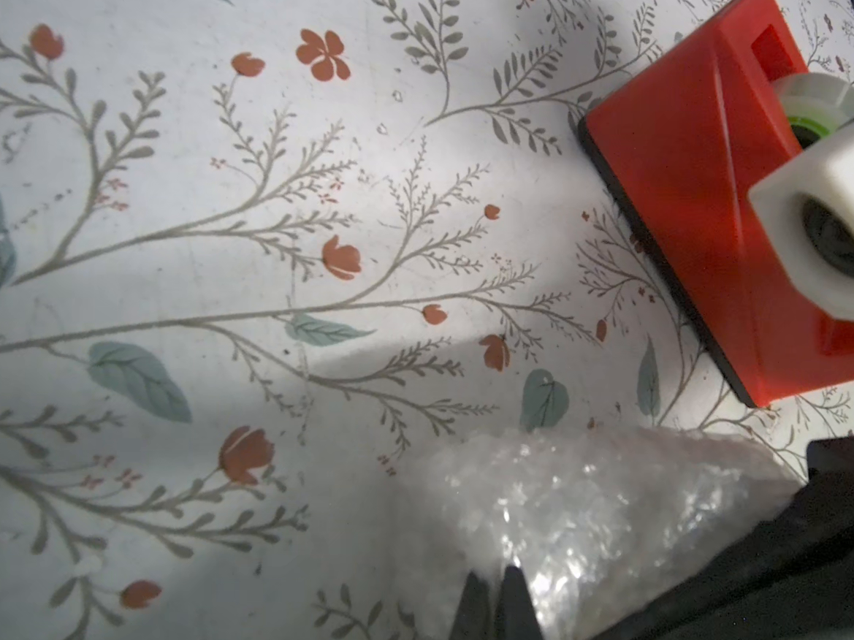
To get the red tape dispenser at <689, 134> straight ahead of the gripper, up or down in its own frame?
In the gripper's own frame, pointing straight at the red tape dispenser at <689, 134> requires the gripper to move up.
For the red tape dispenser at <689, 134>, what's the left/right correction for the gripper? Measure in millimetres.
The side-to-side move that centers the gripper on the red tape dispenser at <689, 134> is 73 millimetres right.
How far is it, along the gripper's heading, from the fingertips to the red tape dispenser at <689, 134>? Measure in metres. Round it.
The red tape dispenser at <689, 134> lies ahead of the gripper tips, along the gripper axis, by 0.13 metres.
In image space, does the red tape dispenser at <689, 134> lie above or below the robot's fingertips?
In the picture, the red tape dispenser at <689, 134> is above the robot's fingertips.
